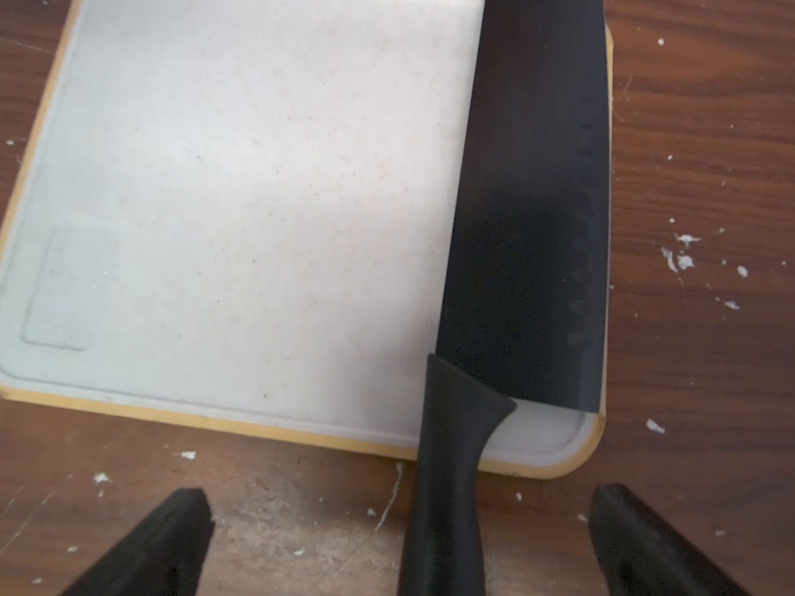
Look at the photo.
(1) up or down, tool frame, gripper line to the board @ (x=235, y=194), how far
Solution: The up/down move of the end effector in its own frame that lines it up with the board @ (x=235, y=194) is 4 centimetres up.
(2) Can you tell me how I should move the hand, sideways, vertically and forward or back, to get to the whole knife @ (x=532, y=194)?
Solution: To bring the fingertips to the whole knife @ (x=532, y=194), the gripper must move 7 centimetres to the right, 4 centimetres up and 11 centimetres forward.
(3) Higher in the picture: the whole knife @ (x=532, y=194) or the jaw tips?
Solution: The whole knife @ (x=532, y=194) is higher in the picture.
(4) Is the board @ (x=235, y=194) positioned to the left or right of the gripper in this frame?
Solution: Horizontally, the board @ (x=235, y=194) is offset from the gripper to the left.
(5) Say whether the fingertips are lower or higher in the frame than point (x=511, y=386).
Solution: In the frame, the fingertips appear lower than point (x=511, y=386).
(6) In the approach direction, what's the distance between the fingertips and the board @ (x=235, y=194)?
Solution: Moving straight along its axis, the tool tip reaches the level of the board @ (x=235, y=194) after 12 centimetres.
